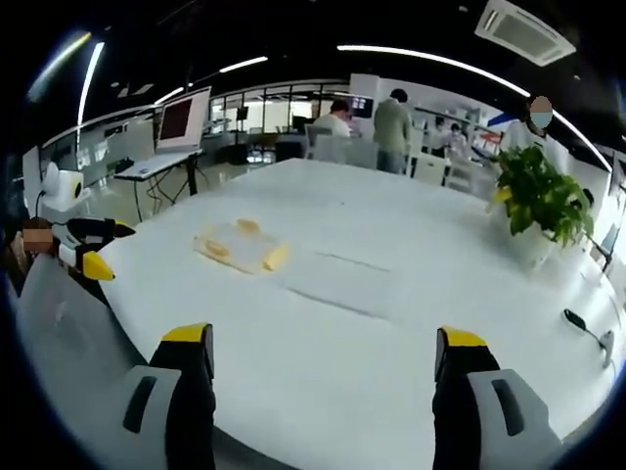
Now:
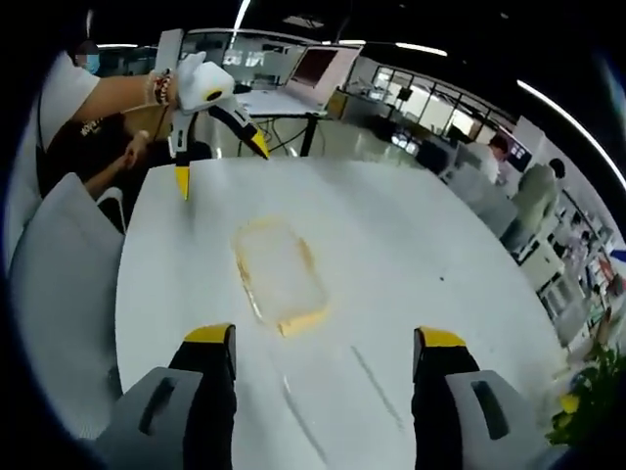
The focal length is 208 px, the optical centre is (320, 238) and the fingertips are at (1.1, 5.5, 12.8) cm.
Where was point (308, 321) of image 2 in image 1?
[281, 253]
